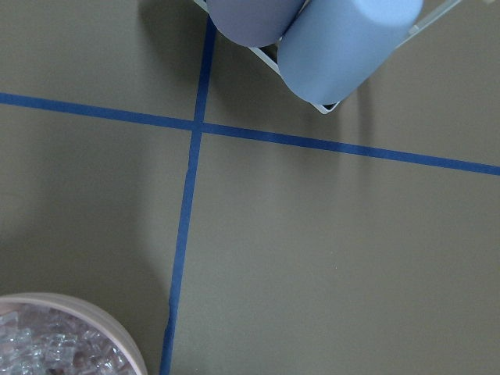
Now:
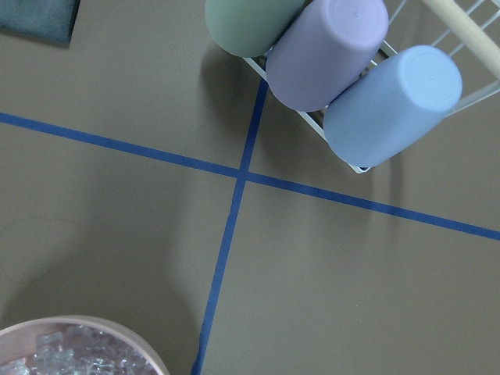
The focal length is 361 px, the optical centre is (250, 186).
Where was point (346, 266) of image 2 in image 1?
[317, 214]
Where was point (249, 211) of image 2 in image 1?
[209, 165]
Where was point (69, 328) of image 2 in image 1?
[25, 307]
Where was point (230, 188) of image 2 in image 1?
[185, 142]
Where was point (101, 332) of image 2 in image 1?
[58, 309]
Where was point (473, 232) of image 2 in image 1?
[449, 166]
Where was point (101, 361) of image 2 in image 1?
[62, 336]
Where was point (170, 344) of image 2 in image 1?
[139, 311]
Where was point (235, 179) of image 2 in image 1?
[190, 132]
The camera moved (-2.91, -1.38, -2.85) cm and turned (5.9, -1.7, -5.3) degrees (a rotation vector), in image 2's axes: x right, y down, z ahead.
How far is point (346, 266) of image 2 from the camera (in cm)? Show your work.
Match in image 1: (317, 214)
Lens distortion: small
Without the rotation = (317, 214) rotated by (-5.9, 1.7, 5.3) degrees = (325, 259)
Parallax in x = 325 - 346 = -21 px
Pixels from centre = 325 - 250 = 75 px
Depth = (focal length * move right - pixels from centre * move ahead) / parallax = (361 * (-2.91) - 75 * (-2.85)) / (-21) = (-1050.51 - (-213.75)) / (-21) = -836.76 / (-21) = 39.8 cm
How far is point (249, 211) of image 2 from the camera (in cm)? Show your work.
Match in image 1: (209, 165)
Lens distortion: small
Without the rotation = (209, 165) rotated by (-5.9, 1.7, 5.3) degrees = (220, 199)
Parallax in x = 220 - 249 = -29 px
Pixels from centre = 220 - 250 = -30 px
Depth = (focal length * move right - pixels from centre * move ahead) / parallax = (361 * (-2.91) - (-30) * (-2.85)) / (-29) = (-1050.51 - 85.5) / (-29) = -1136.01 / (-29) = 39.2 cm
